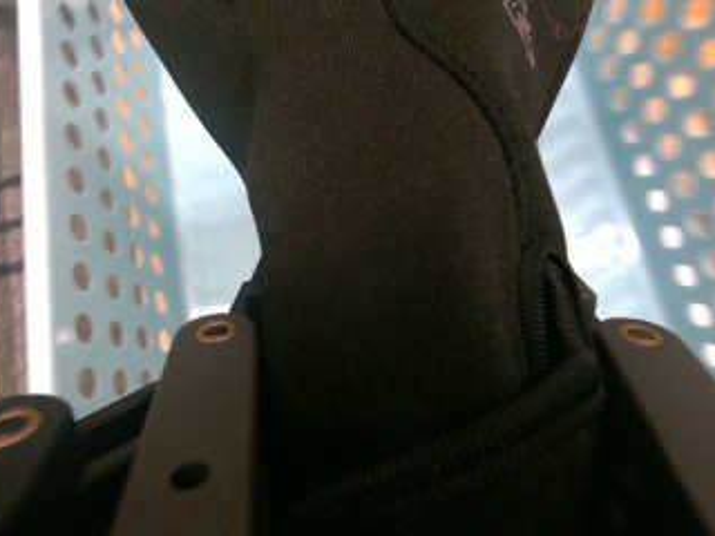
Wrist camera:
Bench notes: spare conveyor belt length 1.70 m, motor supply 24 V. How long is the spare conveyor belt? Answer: 1.70 m
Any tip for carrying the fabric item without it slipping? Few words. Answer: Keep a firm grip on it
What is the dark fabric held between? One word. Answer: Jaws
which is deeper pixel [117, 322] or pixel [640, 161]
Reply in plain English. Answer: It would be pixel [640, 161].
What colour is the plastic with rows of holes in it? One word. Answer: Blue
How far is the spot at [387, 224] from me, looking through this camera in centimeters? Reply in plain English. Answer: Its depth is about 6.8 cm.
